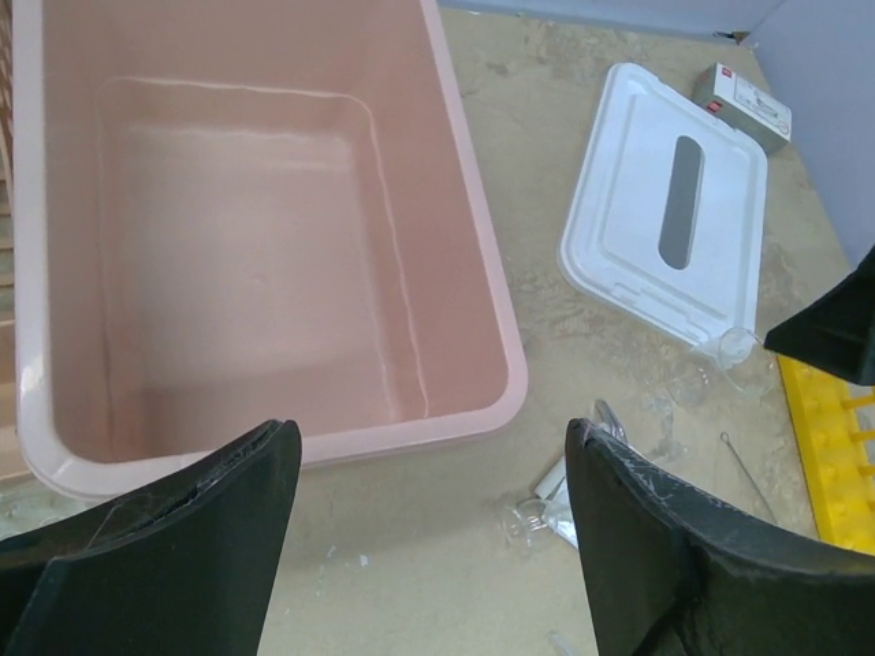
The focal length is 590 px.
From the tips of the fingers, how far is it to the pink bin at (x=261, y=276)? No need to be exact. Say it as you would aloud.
thirty centimetres
